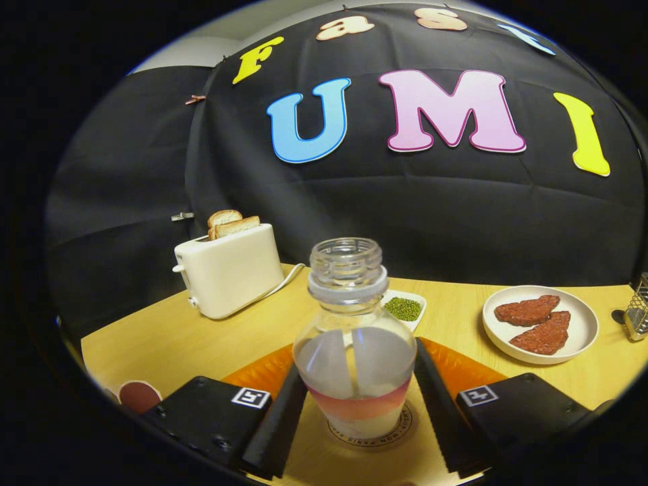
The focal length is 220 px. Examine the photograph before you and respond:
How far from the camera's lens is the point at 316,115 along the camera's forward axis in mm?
547

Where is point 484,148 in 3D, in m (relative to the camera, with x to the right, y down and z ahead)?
(0.337, -0.249, 0.350)

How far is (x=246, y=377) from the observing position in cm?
8.9

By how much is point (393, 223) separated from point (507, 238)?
285 mm

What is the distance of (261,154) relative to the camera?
2.262ft

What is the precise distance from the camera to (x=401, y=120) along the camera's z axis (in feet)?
1.416

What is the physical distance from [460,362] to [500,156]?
0.498 meters

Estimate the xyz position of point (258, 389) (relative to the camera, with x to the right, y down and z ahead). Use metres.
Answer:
(-0.035, 0.077, 0.079)

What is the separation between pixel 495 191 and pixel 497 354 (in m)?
0.390

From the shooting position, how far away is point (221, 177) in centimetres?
84.0

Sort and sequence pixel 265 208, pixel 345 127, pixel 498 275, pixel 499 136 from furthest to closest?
pixel 265 208 → pixel 345 127 → pixel 498 275 → pixel 499 136

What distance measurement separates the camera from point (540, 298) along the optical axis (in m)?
0.218

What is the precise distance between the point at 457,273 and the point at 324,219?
39.0cm

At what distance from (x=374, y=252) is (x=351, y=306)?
0.028 metres

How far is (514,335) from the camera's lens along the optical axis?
18.0 cm

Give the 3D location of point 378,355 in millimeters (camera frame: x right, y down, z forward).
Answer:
(22, 57, 83)

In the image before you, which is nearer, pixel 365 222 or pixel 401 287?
pixel 401 287

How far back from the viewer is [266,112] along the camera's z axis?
64.1 cm

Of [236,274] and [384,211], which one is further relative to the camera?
[384,211]

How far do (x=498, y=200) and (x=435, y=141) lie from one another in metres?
0.211

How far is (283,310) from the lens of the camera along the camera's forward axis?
394mm

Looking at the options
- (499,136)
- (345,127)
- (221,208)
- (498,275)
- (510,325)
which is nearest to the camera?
(510,325)
